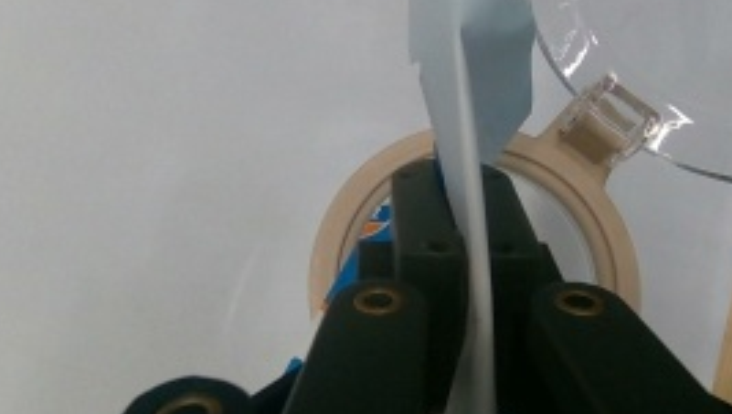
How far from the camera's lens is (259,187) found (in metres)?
0.241

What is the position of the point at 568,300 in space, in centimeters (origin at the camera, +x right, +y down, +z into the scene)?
(2.7, 1.3, 7.8)

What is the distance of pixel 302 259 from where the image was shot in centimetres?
23.6

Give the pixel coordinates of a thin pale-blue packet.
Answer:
[470,72]

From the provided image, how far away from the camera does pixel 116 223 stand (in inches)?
9.37

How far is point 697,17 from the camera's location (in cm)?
25.7

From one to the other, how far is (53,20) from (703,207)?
0.919 ft

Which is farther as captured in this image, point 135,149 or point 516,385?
point 135,149

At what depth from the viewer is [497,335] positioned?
0.086m

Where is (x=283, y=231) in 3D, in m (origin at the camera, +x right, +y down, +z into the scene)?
(-0.032, 0.010, 0.238)

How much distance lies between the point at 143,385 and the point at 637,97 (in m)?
0.196

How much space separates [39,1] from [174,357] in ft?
0.514

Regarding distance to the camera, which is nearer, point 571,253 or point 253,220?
point 571,253

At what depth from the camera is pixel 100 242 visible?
0.237m

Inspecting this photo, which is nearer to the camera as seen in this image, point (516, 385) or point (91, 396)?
point (516, 385)

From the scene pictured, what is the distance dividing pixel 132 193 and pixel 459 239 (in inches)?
7.18

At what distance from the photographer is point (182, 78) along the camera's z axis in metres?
0.250

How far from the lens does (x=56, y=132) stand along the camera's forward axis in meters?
0.245
